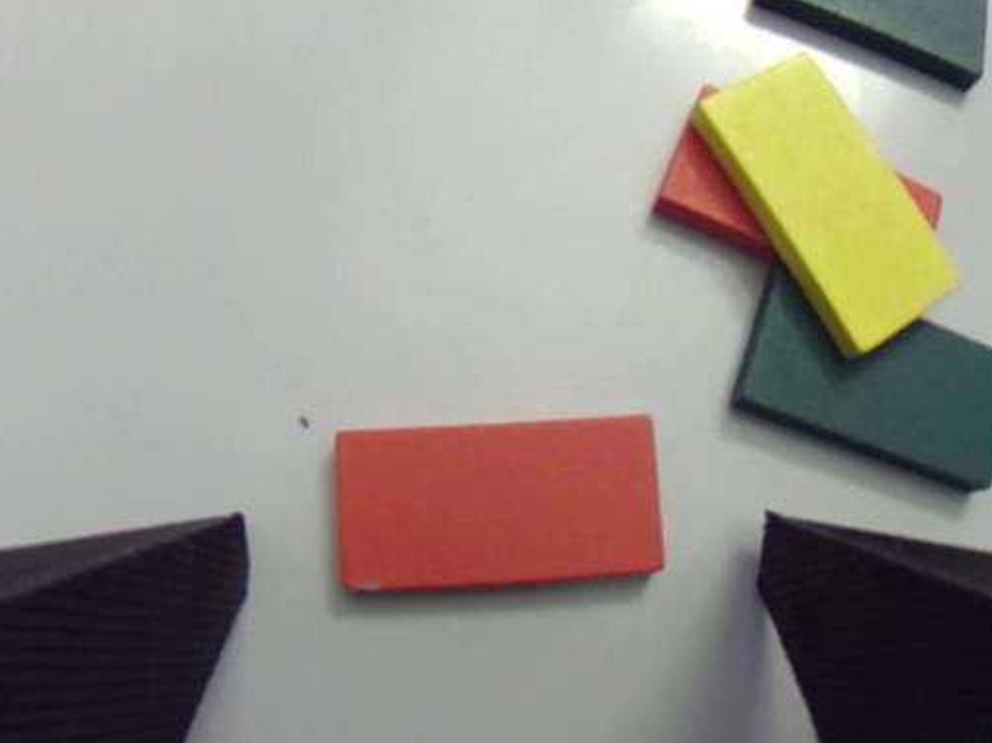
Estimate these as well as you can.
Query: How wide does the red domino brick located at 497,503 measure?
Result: 2.1 centimetres
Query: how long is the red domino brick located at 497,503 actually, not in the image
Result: 4.2 centimetres
